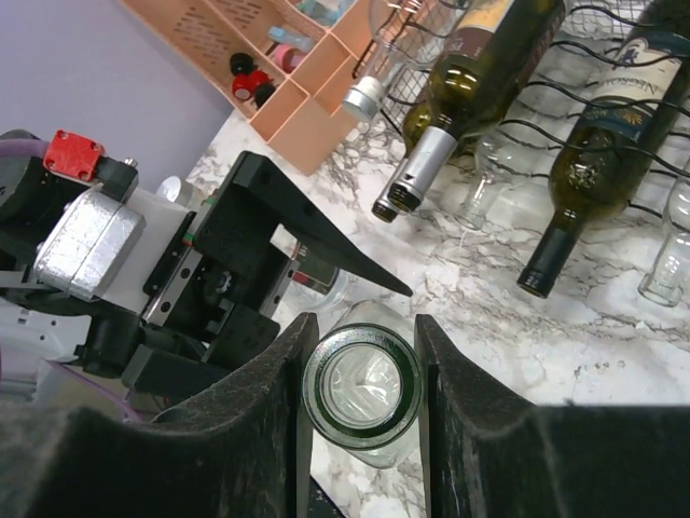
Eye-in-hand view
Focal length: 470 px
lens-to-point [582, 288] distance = 41.4 cm
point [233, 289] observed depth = 28.0 cm
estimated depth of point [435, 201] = 54.0 cm
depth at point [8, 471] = 3.4 cm
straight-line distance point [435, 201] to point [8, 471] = 52.8 cm
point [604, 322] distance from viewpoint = 39.3 cm
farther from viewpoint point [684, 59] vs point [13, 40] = point [13, 40]
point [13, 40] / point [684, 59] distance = 79.8 cm
